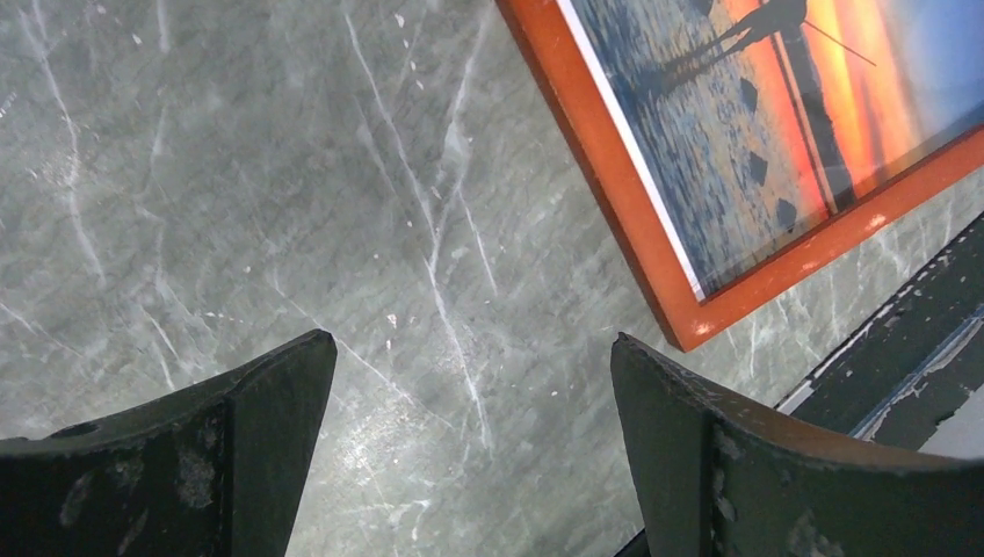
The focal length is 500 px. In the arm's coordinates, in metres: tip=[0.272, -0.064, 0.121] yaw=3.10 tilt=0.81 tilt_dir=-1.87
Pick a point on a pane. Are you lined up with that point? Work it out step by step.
Pane: at (780, 99)
Going straight down, the gripper lands at: (422, 291)
Offset right in the image ≈ 0.216 m
Offset up in the image ≈ 0.111 m
Image right, in the arm's axes = (cos(yaw), sin(yaw)) = (cos(3.10), sin(3.10)) = (-0.999, 0.042)
Image up, in the arm's axes = (-sin(yaw), cos(yaw)) = (-0.042, -0.999)
Move = offset right × image right + offset up × image up = 0.216 × (-0.999, 0.042) + 0.111 × (-0.042, -0.999) = (-0.220, -0.102) m
New position = tip + move = (0.272, -0.064) + (-0.220, -0.102) = (0.052, -0.166) m
Length of the move = √((-0.220)² + (-0.102)²) = 0.242 m
Lined up (within 0.02 m)? 0.242 ≥ 0.02, so no
